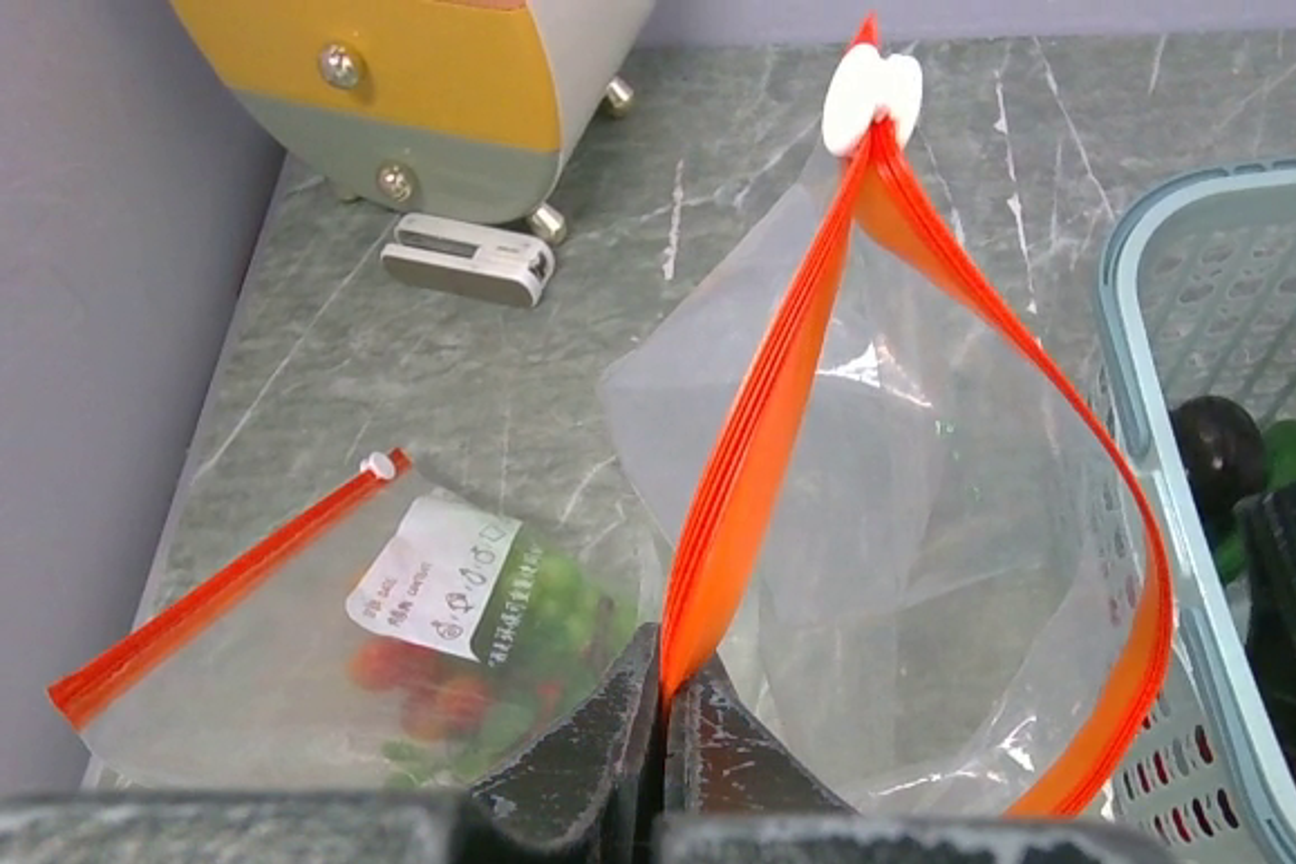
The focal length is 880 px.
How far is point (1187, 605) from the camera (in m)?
0.279
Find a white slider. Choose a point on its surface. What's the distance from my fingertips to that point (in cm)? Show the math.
Where the fingertips would meet: at (721, 654), depth ≈ 14.9 cm
White slider: at (874, 88), depth ≈ 12.8 cm
Forward = object depth − fingertip depth = 12.8 − 14.9 = -2.1 cm
Right of the fingertips ≈ 2.2 cm
Down from the fingertips ≈ -8.5 cm
Distance = √(forward² + right² + down²) = √((-2.1)² + 2.2² + (-8.5)²) = 9.0 cm
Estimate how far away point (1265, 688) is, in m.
0.333
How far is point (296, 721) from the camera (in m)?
0.285
